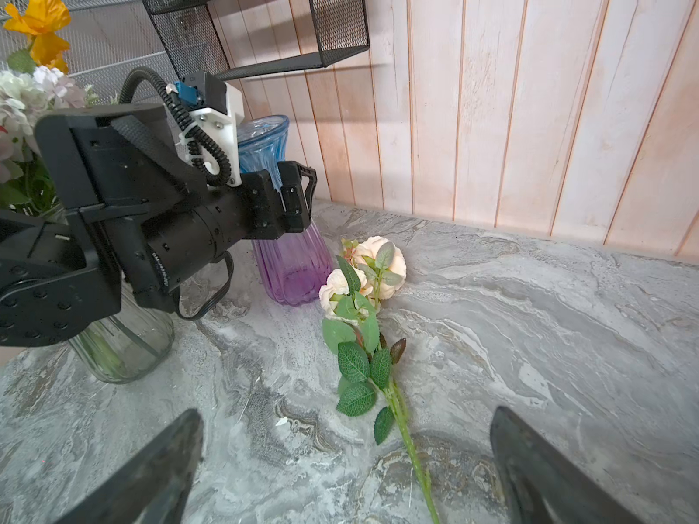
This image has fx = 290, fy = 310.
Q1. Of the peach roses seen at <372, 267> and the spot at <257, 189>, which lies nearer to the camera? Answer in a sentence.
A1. Between the peach roses seen at <372, 267> and the spot at <257, 189>, the one that comes first in depth is the spot at <257, 189>.

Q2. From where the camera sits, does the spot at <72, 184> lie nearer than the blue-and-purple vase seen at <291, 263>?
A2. yes

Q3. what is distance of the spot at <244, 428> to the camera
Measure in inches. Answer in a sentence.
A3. From the viewpoint of this photo, the spot at <244, 428> is 12.1 in away.

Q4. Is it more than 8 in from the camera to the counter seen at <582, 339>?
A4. yes

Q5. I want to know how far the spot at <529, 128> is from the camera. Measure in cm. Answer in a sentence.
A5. The distance between the lens and the spot at <529, 128> is 39.8 cm.

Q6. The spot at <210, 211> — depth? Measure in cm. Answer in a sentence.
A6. The spot at <210, 211> appears at a camera distance of 24.8 cm.

